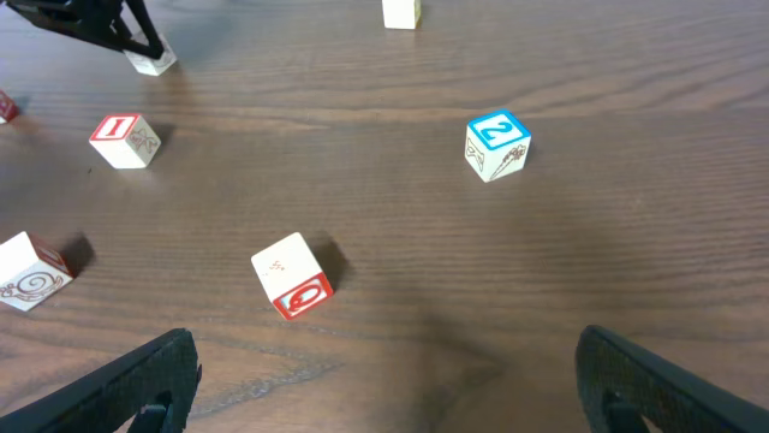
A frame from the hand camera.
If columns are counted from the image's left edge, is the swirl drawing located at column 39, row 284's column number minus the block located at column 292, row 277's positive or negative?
negative

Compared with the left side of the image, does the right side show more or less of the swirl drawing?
less

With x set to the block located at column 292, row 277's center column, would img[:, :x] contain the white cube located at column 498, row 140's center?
no

